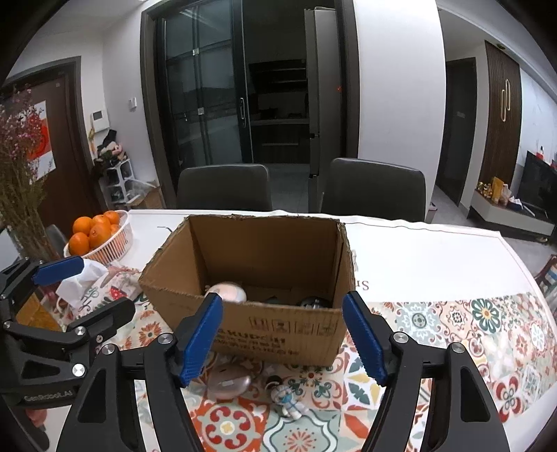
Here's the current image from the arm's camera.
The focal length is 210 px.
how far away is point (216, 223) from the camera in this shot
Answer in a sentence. The range from the camera to point (216, 223) is 12 inches.
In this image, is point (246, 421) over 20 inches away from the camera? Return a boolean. false
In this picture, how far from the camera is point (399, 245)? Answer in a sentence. The estimated depth of point (399, 245) from the camera is 18 inches.
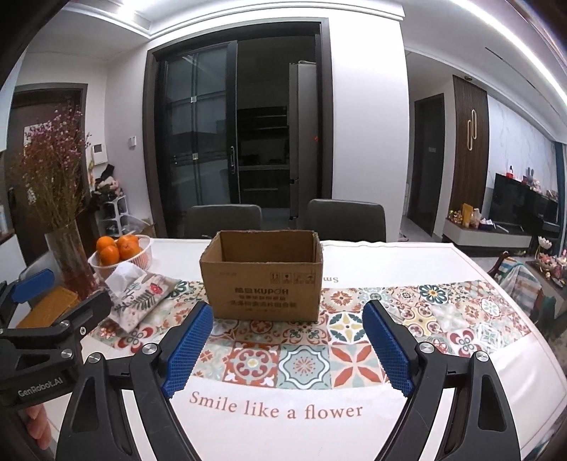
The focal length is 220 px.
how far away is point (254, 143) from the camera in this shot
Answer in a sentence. The range from the camera to point (254, 143) is 131 inches.
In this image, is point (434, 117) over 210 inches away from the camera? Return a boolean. false
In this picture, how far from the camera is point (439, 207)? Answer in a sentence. The estimated depth of point (439, 207) from the camera is 97 inches.
